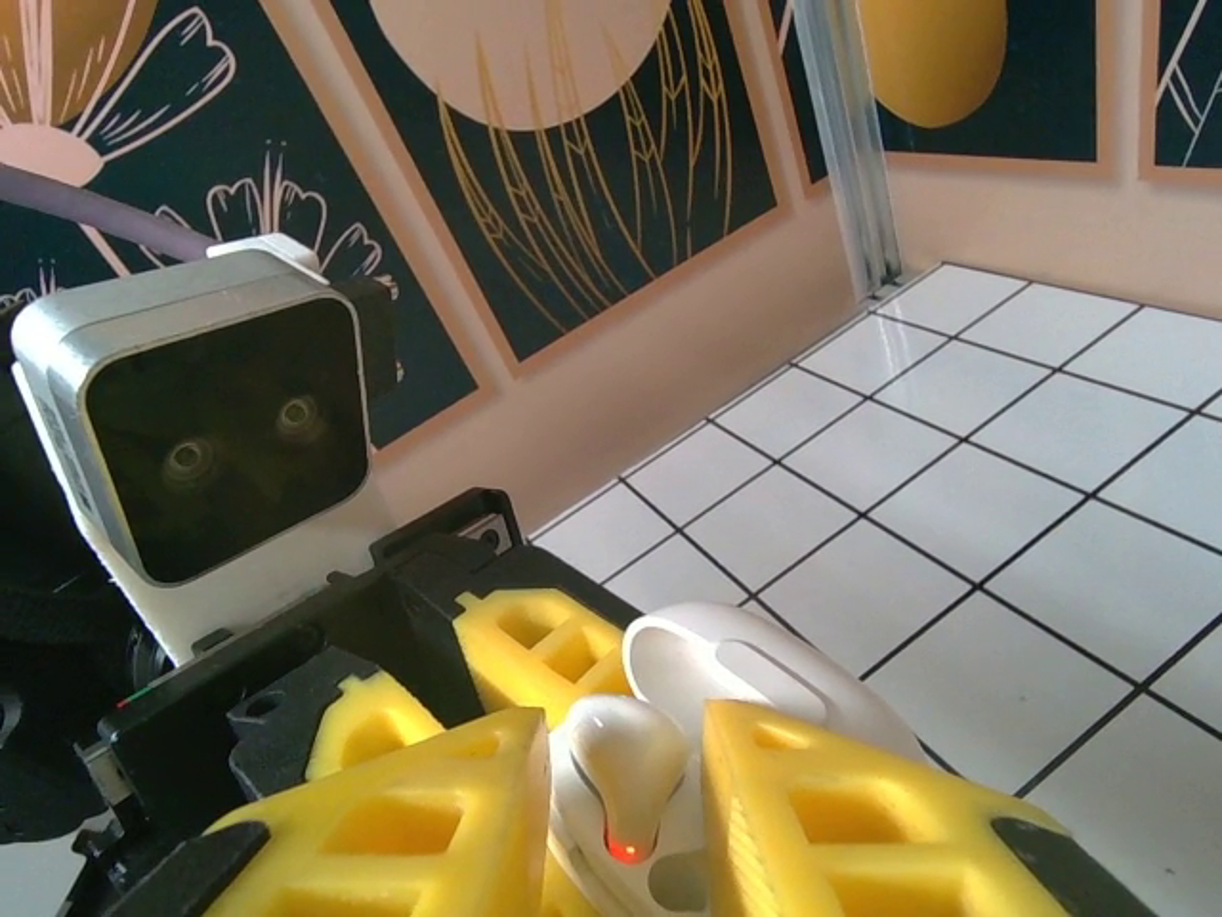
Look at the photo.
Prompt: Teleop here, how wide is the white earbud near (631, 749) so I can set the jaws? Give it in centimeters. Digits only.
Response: 1.3

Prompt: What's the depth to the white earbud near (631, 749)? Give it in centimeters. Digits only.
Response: 9.4

